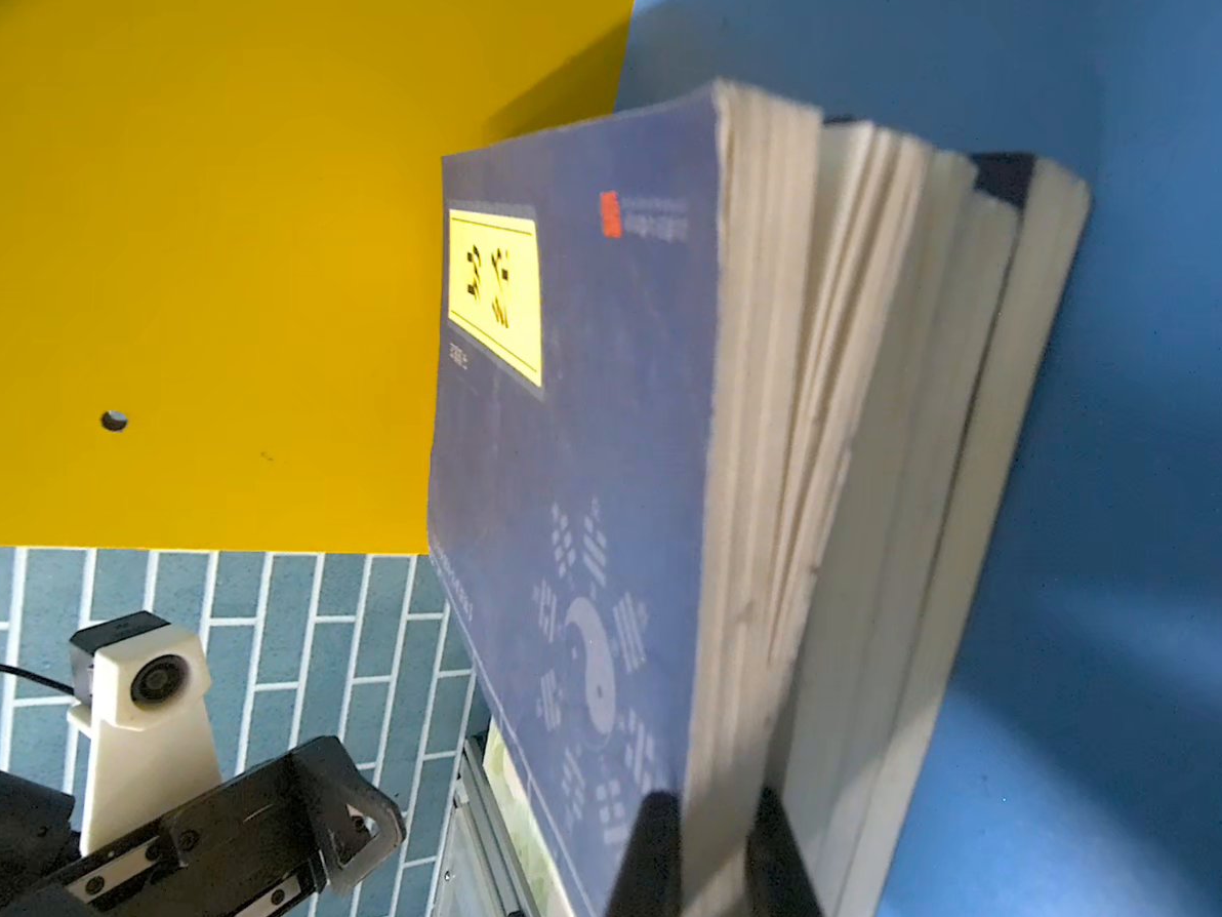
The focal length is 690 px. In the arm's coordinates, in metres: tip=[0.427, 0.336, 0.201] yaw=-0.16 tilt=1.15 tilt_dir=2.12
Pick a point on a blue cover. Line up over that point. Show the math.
Blue cover: pixel (566, 511)
Where the gripper would land: (821, 806)
Error right in the picture: about -0.028 m
Error up in the picture: about 0.044 m
Picture right, in the arm's axes = (cos(yaw), sin(yaw)) = (cos(-0.16), sin(-0.16)) = (0.987, -0.159)
Picture up, in the arm's axes = (-sin(yaw), cos(yaw)) = (0.159, 0.987)
Move = error right * picture right + error up * picture up = -0.028 * (0.987, -0.159) + 0.044 * (0.159, 0.987) = (-0.021, 0.048) m
New position = tip + move = (0.427, 0.336) + (-0.021, 0.048) = (0.406, 0.384) m
Length of the move = sqrt((-0.021)^2 + 0.048^2) = 0.052 m
Already lined up (within 0.02 m)? 0.052 >= 0.02, so no
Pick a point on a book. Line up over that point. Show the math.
Book: pixel (750, 296)
Where the gripper would land: (821, 806)
Error right in the picture: about 0.036 m (measured in the arm's xy plane; from this camera angle, the point appears left of the landing spot)
Error up in the picture: about 0.054 m
Picture right, in the arm's axes = (cos(yaw), sin(yaw)) = (cos(-0.16), sin(-0.16)) = (0.987, -0.159)
Picture up, in the arm's axes = (-sin(yaw), cos(yaw)) = (0.159, 0.987)
Move = error right * picture right + error up * picture up = 0.036 * (0.987, -0.159) + 0.054 * (0.159, 0.987) = (0.044, 0.048) m
New position = tip + move = (0.427, 0.336) + (0.044, 0.048) = (0.471, 0.384) m
Length of the move = sqrt(0.044^2 + 0.048^2) = 0.065 m
Already lined up (within 0.02 m)? 0.065 >= 0.02, so no
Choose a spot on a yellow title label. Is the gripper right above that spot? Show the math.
Yellow title label: pixel (491, 241)
Where the gripper would land: (821, 806)
Error right in the picture: about -0.066 m
Error up in the picture: about 0.112 m
Picture right, in the arm's axes = (cos(yaw), sin(yaw)) = (cos(-0.16), sin(-0.16)) = (0.987, -0.159)
Picture up, in the arm's axes = (-sin(yaw), cos(yaw)) = (0.159, 0.987)
Move = error right * picture right + error up * picture up = -0.066 * (0.987, -0.159) + 0.112 * (0.159, 0.987) = (-0.047, 0.121) m
New position = tip + move = (0.427, 0.336) + (-0.047, 0.121) = (0.380, 0.457) m
Length of the move = sqrt((-0.047)^2 + 0.121^2) = 0.130 m
Lined up (within 0.02 m)? 0.130 >= 0.02, so no
